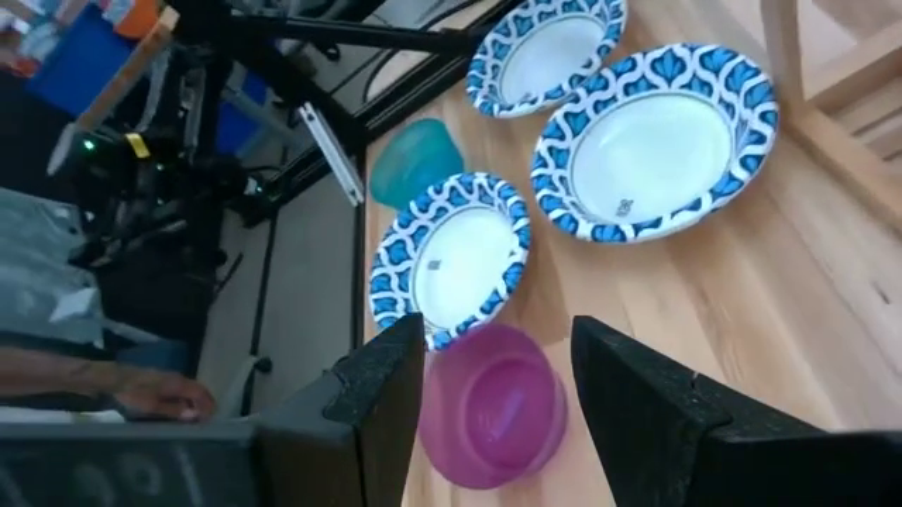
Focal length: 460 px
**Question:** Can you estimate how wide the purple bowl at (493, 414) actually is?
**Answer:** Approx. 11.2cm

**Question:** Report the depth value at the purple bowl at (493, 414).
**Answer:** Approx. 36.6cm

